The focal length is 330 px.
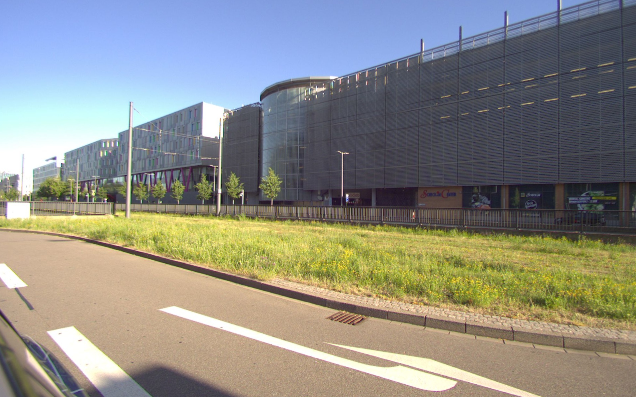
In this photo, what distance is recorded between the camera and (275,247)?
1060 cm

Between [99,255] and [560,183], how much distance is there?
4261 cm

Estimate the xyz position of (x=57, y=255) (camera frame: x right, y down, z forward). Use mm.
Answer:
(-7592, 1612, 9570)

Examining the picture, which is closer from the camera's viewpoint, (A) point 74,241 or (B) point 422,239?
(A) point 74,241

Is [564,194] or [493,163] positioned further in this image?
[493,163]

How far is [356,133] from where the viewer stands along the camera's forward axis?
178ft

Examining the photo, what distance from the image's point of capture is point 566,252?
37.0ft

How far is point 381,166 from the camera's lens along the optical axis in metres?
50.9

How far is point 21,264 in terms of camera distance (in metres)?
7.82

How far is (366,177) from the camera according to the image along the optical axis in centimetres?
5272

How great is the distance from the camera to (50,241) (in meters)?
12.7

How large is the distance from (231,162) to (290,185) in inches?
828

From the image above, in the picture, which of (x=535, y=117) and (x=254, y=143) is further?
(x=254, y=143)

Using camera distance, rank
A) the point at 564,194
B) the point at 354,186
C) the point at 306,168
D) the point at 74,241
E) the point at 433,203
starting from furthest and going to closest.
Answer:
1. the point at 306,168
2. the point at 354,186
3. the point at 433,203
4. the point at 564,194
5. the point at 74,241

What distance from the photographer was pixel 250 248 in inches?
397

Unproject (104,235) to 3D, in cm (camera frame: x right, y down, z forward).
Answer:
(-863, 144, 1332)

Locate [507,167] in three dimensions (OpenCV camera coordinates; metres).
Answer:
(22.72, -3.65, 40.13)

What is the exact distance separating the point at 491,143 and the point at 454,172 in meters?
5.52

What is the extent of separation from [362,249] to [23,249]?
430 inches

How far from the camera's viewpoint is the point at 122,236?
12.6 meters

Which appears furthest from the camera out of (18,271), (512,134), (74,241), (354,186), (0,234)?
(354,186)

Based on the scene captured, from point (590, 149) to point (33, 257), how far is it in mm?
44934

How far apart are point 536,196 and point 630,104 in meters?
11.8
